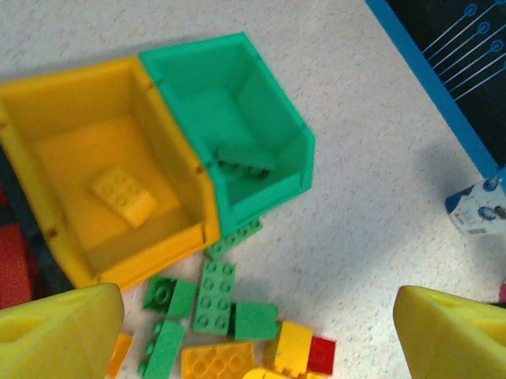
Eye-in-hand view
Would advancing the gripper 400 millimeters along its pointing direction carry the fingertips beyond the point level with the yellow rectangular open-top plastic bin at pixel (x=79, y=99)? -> Yep
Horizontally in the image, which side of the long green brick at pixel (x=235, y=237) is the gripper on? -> right
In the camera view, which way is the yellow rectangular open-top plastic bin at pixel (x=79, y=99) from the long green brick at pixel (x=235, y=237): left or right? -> left
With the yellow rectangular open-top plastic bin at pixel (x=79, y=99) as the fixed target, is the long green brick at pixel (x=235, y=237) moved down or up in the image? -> up
